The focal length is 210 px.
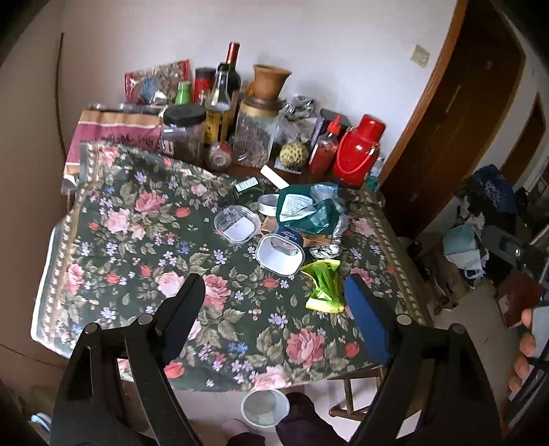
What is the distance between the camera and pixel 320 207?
31.9 centimetres

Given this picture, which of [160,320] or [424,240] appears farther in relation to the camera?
[424,240]

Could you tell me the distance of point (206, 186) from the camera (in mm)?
421

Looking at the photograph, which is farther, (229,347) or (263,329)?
(263,329)

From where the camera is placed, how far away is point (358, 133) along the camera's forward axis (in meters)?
0.449

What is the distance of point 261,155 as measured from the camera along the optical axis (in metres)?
0.490

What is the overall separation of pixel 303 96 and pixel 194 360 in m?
0.773

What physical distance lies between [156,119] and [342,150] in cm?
47.3

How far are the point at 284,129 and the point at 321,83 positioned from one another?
0.910ft

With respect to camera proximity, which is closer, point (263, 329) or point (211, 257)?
point (263, 329)

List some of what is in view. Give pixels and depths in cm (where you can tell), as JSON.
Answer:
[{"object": "white bucket", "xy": [264, 408]}, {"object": "crumpled dark green bag", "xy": [308, 209], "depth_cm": 33.7}, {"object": "yellow-green wrapper", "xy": [324, 286], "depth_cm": 30.7}, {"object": "tipped blue-and-white cup", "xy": [280, 254], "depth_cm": 32.1}, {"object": "clear plastic tub", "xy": [236, 224]}, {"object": "red thermos", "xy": [358, 150], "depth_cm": 46.0}]

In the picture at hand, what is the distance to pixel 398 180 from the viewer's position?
1648mm

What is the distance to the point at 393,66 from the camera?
543 mm

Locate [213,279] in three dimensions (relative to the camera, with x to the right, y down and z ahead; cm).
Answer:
(-9.2, 8.7, 29.9)

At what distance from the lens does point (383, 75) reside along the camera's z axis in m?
0.581

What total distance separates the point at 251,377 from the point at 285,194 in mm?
298

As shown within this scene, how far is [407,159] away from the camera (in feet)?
4.938

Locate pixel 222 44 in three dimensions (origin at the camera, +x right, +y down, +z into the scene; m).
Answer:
(-0.162, -0.549, 0.467)
